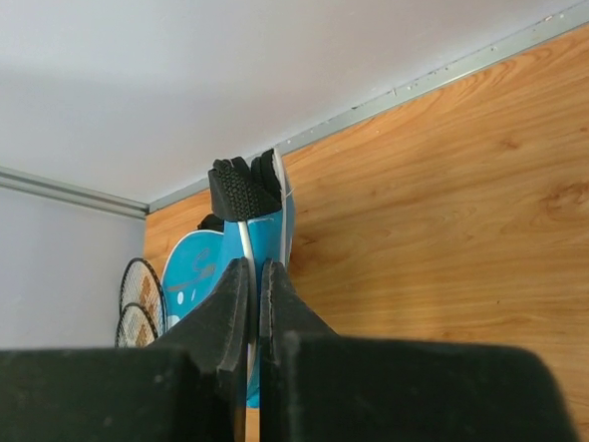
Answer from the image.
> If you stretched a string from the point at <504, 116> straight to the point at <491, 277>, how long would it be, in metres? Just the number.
0.156
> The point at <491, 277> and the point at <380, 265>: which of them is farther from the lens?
point at <380, 265>
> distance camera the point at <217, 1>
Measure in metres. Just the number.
0.394
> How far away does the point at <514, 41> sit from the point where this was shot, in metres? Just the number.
0.445
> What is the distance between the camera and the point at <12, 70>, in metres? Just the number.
0.476
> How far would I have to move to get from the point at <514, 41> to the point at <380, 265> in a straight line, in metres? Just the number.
0.264
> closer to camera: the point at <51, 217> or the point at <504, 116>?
point at <504, 116>
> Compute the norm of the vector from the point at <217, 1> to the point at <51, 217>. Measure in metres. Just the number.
0.608
